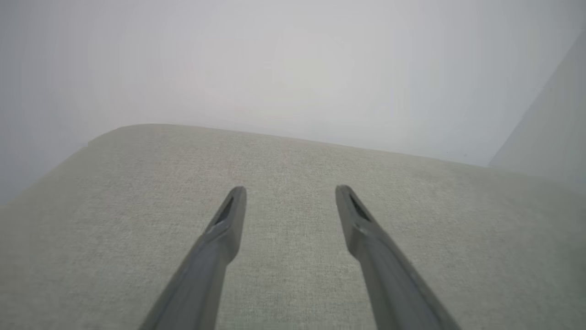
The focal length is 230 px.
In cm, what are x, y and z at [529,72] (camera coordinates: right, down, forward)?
(63.7, -22.4, 57.0)

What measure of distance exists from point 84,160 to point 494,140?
1002mm

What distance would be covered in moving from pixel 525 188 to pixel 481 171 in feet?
0.268

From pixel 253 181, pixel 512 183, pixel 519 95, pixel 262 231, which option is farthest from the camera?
pixel 519 95

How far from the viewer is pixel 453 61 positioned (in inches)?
21.22

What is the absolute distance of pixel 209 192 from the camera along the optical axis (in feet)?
0.925

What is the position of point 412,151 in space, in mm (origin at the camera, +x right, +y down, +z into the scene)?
(364, -18, 673)

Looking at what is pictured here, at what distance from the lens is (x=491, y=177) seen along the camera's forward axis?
1.447 ft

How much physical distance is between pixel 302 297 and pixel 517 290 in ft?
0.764

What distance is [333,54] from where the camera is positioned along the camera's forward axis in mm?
510

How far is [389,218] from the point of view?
11.08 inches

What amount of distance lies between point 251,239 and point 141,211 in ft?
0.420

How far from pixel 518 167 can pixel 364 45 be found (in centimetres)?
66.6

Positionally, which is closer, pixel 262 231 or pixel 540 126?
pixel 262 231

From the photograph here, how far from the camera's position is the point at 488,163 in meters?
0.726

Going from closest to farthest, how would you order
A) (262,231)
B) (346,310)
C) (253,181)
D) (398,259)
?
(398,259)
(346,310)
(262,231)
(253,181)

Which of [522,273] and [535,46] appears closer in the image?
[522,273]

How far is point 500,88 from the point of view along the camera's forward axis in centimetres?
58.8

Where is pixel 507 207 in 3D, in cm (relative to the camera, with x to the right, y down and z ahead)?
(34.6, 8.2, 34.6)

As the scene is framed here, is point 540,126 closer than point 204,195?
No

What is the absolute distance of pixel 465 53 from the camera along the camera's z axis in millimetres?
530

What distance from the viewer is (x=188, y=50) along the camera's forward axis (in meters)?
0.483

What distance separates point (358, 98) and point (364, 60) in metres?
0.092
